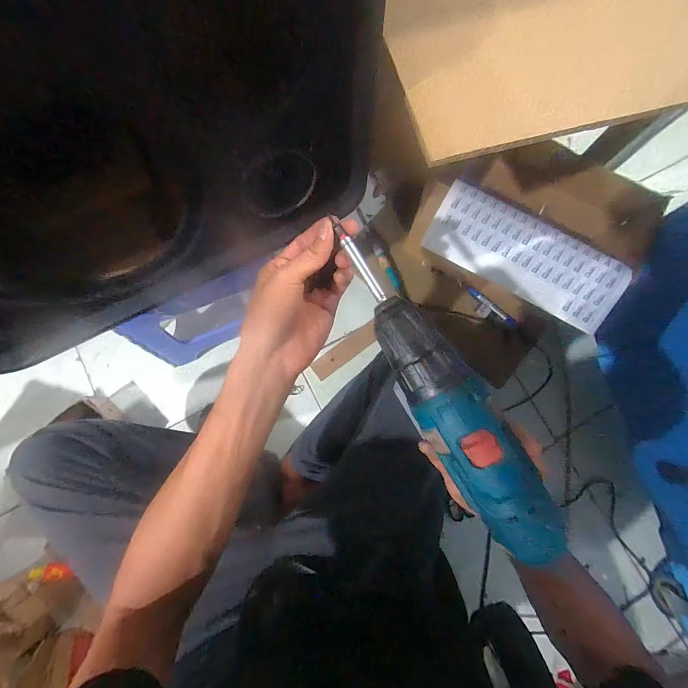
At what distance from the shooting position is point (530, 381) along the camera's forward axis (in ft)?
2.060

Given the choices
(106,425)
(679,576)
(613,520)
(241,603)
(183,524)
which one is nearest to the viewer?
(183,524)

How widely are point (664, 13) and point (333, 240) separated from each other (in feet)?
1.149

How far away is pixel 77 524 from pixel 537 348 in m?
0.758

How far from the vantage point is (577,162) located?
44.4cm

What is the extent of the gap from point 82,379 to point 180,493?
1.863 feet

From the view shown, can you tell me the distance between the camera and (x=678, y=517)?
1.508ft

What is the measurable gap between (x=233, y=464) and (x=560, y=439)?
659mm

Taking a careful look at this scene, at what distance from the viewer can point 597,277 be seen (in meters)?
0.391

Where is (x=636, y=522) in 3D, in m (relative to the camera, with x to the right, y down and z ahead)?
(0.576, 0.351, 0.599)

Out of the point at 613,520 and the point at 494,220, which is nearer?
the point at 494,220

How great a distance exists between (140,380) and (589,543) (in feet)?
3.300

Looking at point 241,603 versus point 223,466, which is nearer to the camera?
point 223,466

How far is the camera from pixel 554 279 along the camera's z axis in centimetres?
40.1

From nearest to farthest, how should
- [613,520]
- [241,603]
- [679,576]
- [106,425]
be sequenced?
1. [241,603]
2. [106,425]
3. [679,576]
4. [613,520]

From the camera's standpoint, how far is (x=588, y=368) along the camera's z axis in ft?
1.885

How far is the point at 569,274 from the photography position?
0.398 meters

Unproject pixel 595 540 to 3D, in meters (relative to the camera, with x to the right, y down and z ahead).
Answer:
(0.497, 0.387, 0.601)

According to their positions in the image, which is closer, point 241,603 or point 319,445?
point 241,603

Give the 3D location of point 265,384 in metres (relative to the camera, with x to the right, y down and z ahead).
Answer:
(-0.061, 0.032, 0.239)

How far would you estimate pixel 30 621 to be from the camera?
1.581 ft

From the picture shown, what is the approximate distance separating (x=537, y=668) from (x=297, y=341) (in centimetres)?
45.8

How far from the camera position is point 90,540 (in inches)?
14.62
